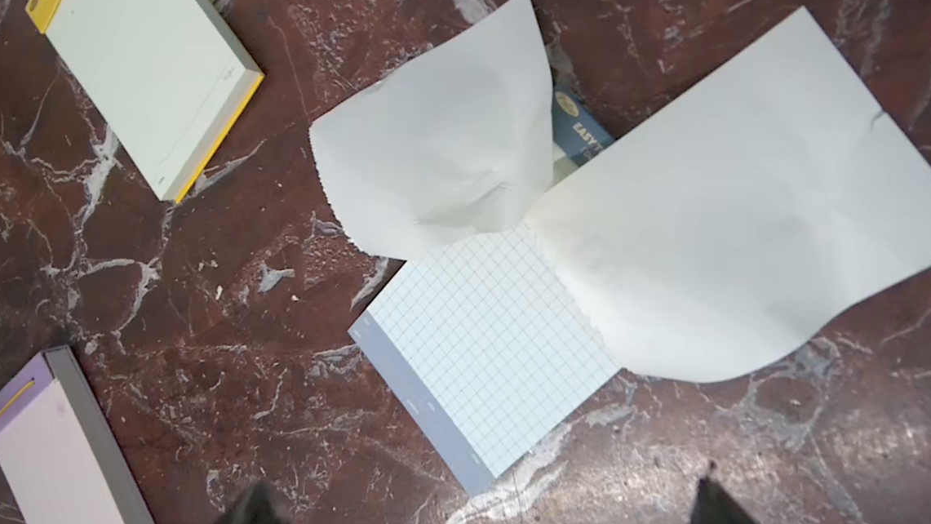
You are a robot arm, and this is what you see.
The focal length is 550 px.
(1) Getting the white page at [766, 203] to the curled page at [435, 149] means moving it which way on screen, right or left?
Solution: left
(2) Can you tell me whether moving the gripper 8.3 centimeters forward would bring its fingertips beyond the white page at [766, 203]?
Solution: nope
